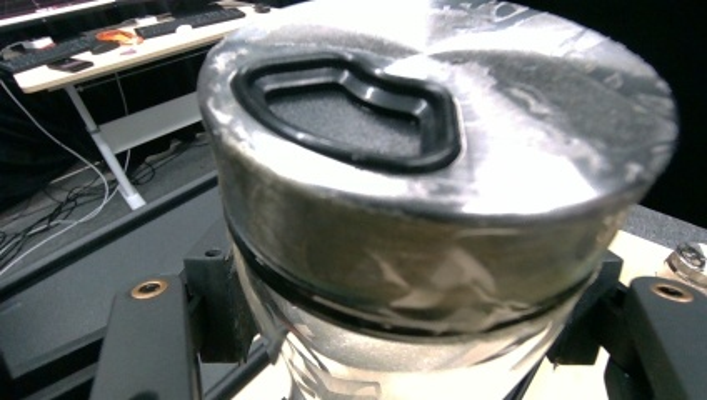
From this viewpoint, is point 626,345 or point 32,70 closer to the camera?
point 626,345

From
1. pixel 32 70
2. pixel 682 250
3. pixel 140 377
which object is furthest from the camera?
pixel 32 70

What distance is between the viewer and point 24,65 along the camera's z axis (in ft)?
4.13

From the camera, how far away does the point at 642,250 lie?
1.816 ft

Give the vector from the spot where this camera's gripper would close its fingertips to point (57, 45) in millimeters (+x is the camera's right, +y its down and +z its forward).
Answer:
(-1135, -594, 1256)

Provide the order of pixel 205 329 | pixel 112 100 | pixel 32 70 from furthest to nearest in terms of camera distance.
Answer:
1. pixel 112 100
2. pixel 32 70
3. pixel 205 329

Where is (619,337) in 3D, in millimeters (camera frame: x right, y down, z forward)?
(52, 27, 70)

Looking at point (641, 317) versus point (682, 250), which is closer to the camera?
point (641, 317)

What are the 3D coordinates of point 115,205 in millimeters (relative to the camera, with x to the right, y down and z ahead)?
(-1145, 31, 1738)

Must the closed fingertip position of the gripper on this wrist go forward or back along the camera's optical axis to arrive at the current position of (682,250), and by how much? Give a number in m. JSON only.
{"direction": "forward", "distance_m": 0.267}

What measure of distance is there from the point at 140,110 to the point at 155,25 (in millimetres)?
451

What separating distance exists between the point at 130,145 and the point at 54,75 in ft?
1.90

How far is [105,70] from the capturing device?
1214 mm

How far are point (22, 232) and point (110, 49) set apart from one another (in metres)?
0.99

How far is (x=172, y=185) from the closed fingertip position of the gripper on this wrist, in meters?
2.00

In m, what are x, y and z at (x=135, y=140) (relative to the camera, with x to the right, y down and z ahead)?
(-1.049, -0.285, 1.742)

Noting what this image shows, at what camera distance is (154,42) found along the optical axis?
4.383 ft

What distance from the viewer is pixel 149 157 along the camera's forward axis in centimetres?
206.5

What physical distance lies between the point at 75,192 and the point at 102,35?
889mm

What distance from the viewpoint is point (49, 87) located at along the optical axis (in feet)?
3.79

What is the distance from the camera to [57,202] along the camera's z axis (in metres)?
1.80

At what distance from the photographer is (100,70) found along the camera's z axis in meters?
1.21

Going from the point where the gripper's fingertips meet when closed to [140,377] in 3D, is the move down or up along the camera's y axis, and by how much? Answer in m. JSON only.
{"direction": "down", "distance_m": 0.019}

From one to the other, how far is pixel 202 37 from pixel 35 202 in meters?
1.22

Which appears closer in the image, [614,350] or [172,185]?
[614,350]

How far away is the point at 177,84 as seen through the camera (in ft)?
5.93
